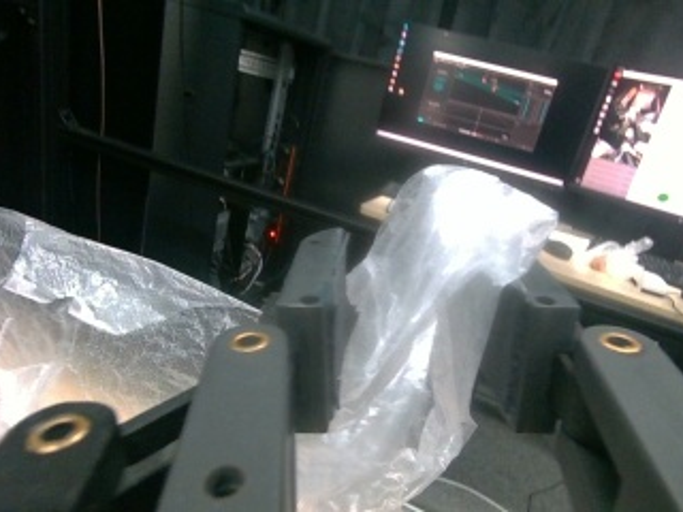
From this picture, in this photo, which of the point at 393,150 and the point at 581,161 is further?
the point at 393,150

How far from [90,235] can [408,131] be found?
3.321 feet

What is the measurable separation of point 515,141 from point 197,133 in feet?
3.21

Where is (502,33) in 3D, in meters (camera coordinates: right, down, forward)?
(0.589, -0.814, 1.650)

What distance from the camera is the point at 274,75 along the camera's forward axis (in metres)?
1.90

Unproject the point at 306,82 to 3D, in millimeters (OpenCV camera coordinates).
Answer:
(-140, -708, 1896)

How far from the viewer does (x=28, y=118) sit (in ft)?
4.25

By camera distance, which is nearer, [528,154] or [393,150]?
[528,154]

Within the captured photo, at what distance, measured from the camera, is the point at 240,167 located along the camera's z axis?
1854 millimetres

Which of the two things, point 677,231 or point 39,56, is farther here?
point 677,231

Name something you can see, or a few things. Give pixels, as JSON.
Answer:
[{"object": "loose handle film", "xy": [442, 267]}]

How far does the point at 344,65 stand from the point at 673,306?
4.687 ft

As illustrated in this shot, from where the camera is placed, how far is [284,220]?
205.8 centimetres

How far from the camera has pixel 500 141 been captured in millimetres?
1369

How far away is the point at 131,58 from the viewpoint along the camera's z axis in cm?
128.0

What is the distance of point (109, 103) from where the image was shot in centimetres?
133.7

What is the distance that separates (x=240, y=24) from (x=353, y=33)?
2.094ft

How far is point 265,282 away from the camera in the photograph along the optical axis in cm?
205.0
